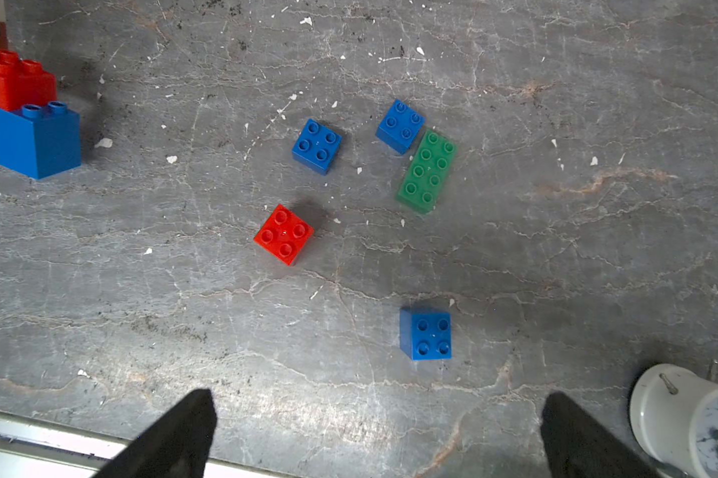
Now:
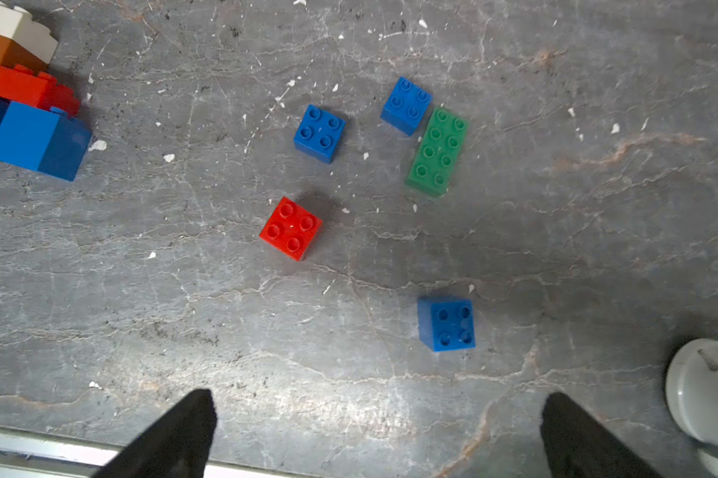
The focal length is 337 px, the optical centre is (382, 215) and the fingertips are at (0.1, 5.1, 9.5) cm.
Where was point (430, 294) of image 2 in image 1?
[412, 305]
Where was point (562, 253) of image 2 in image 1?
[539, 275]
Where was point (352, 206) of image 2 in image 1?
[343, 217]
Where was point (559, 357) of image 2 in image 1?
[531, 373]
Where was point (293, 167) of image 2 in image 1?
[289, 176]
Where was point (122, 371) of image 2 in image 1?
[111, 362]
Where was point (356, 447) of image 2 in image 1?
[332, 449]
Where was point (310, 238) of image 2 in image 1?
[302, 245]
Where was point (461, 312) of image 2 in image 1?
[440, 324]
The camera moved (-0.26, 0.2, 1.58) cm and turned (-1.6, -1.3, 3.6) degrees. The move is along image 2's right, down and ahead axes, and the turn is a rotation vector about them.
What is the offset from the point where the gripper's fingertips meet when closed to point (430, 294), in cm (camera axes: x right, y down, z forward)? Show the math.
Same point in image 1: (412, 305)
Lens distortion: small
Corrected for the turn = (412, 305) rotated by (1.6, 1.3, -3.6) degrees = (425, 293)
Shift in x = 425 - 430 = -5 px, too small to triangulate
Depth ~ 28.1 cm
Right of the camera ~ 4.0 cm
Down from the camera ~ 6.1 cm
Offset = (right, down, depth) - fingertips = (4.0, 6.1, 28.1) - (0.1, 5.1, 9.5) = (3.9, 1.0, 18.6) cm
Between the fingers? no
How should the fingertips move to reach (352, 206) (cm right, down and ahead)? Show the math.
Same point in image 1: (343, 217)
Lens distortion: small
Corrected for the turn = (343, 217) rotated by (1.6, 1.3, -3.6) degrees = (351, 210)
Shift in y = 210 - 206 = 4 px, too small to triangulate
Depth ~ 28.2 cm
Right of the camera = (x - centre x) * depth / focal length = (352 - 382) * 28.2 / 337 = -2.5 cm
Down from the camera = (y - centre y) * depth / focal length = (206 - 215) * 28.2 / 337 = -0.8 cm
Offset = (right, down, depth) - fingertips = (-2.5, -0.8, 28.2) - (0.1, 5.1, 9.5) = (-2.6, -5.9, 18.7) cm
Between the fingers? no
